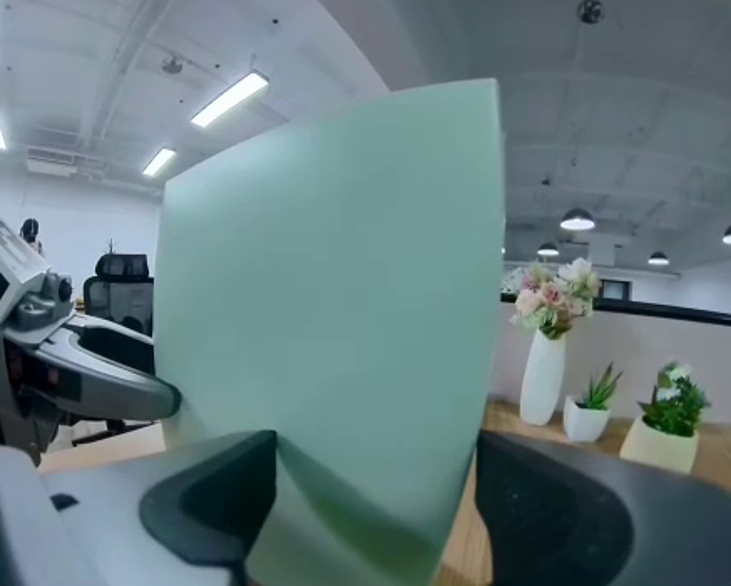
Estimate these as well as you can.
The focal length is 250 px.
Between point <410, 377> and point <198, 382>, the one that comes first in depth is point <410, 377>.
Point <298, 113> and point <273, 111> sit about 0.350 m from each other.
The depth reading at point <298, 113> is 3.011 m.
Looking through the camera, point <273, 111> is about 2.961 m away.
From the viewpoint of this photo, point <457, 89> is 0.068 m away.
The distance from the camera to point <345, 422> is 0.078 m.
